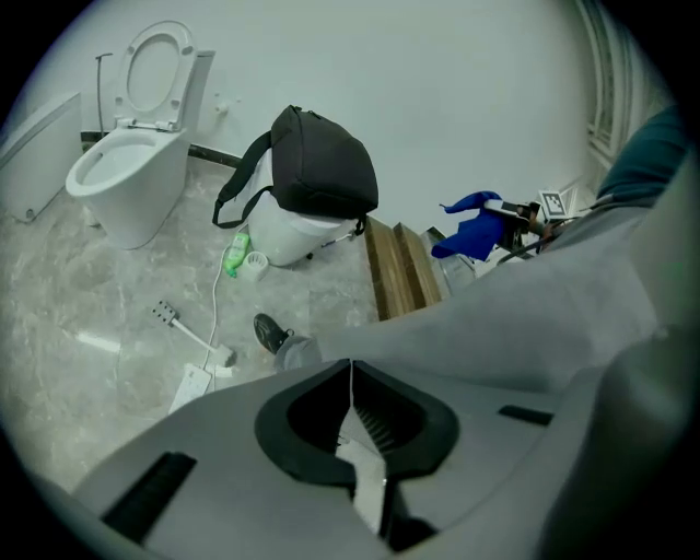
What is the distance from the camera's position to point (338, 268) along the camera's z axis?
42.91 inches

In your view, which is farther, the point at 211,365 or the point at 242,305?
the point at 242,305

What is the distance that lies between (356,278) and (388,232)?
703 millimetres

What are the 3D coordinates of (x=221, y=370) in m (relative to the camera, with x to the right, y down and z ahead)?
(-0.479, 0.343, 0.485)

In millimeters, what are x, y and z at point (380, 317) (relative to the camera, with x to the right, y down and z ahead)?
(223, 271, 1139)

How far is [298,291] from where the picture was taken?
2.775ft

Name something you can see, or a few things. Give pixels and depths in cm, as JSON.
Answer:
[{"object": "backpack", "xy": [318, 162], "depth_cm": 38.5}]

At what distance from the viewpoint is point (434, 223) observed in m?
1.654

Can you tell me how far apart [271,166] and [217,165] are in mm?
822

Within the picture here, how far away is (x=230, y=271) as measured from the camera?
0.656 metres

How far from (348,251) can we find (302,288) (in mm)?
505

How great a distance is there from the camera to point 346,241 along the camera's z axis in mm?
1256

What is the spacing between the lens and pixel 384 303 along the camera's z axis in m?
1.139

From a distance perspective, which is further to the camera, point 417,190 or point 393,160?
point 417,190

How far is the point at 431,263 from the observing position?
168.1cm

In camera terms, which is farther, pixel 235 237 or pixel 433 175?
pixel 433 175

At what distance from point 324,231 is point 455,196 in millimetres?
1483

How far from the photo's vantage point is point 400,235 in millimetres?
1586
